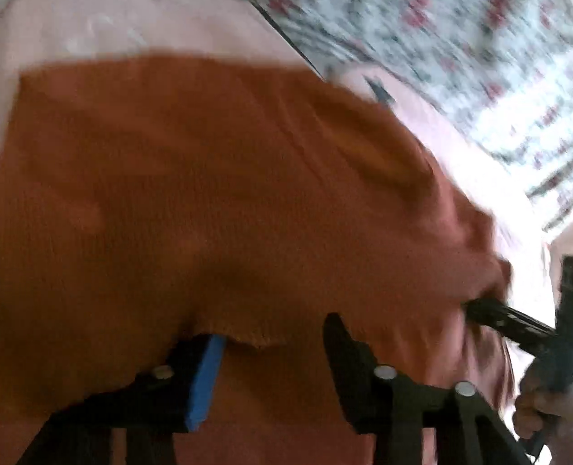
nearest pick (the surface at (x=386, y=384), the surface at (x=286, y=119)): surface at (x=386, y=384)
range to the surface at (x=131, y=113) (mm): 117
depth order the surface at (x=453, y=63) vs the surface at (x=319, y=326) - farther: surface at (x=453, y=63)
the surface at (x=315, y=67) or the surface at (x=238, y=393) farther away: surface at (x=315, y=67)
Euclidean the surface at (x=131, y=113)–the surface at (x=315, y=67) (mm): 161
